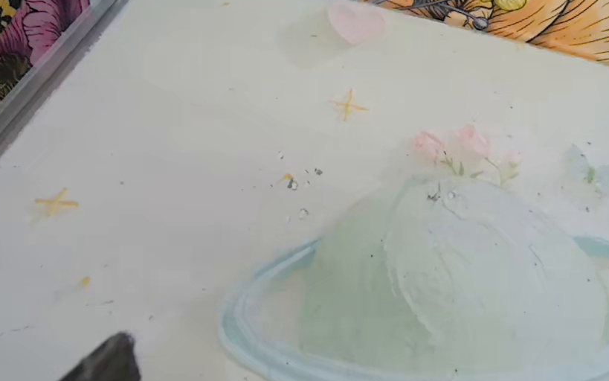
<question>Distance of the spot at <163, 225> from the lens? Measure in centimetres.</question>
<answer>I'd estimate 33.5 cm.</answer>
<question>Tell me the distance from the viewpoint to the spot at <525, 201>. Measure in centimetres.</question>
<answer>Somewhere near 34.6 cm.</answer>
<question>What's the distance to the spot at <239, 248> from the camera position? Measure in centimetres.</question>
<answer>Its depth is about 32.8 cm.</answer>
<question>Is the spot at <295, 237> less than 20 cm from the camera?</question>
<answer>no</answer>
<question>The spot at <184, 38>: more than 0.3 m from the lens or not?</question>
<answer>yes</answer>
